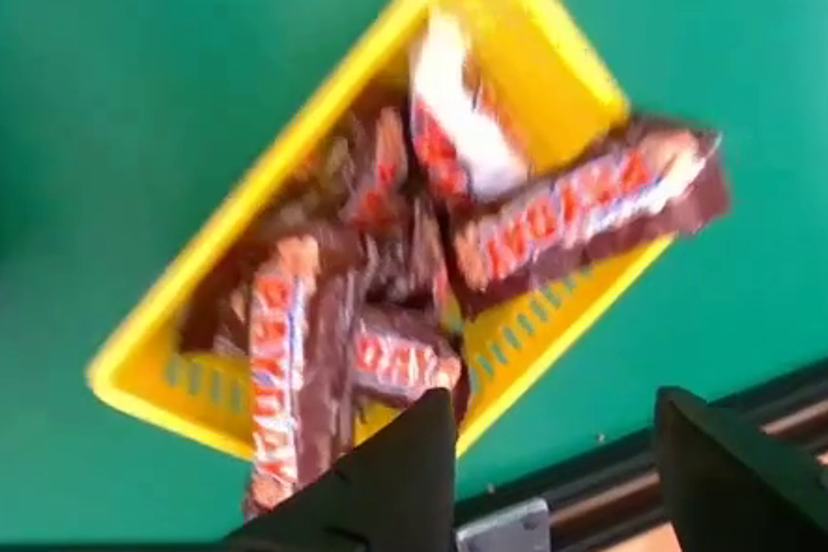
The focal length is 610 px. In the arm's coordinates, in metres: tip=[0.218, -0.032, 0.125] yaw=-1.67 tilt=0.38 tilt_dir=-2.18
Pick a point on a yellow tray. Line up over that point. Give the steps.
Yellow tray: pixel (544, 47)
Where the gripper would land: (427, 236)
Offset right in the image ~ 0.034 m
Offset up in the image ~ 0.053 m
Image right, in the arm's axes = (cos(yaw), sin(yaw)) = (cos(-1.67), sin(-1.67)) = (-0.099, -0.995)
Image up, in the arm's axes = (-sin(yaw), cos(yaw)) = (0.995, -0.099)
Move = offset right * image right + offset up * image up = 0.034 * (-0.099, -0.995) + 0.053 * (0.995, -0.099) = (0.049, -0.039) m
Goal = tip + move = (0.218, -0.032) + (0.049, -0.039) = (0.267, -0.071) m
Length of the move = sqrt(0.049**2 + (-0.039)**2) = 0.063 m
Lined up before moving (within 0.02 m)? 0.063 >= 0.02, so no
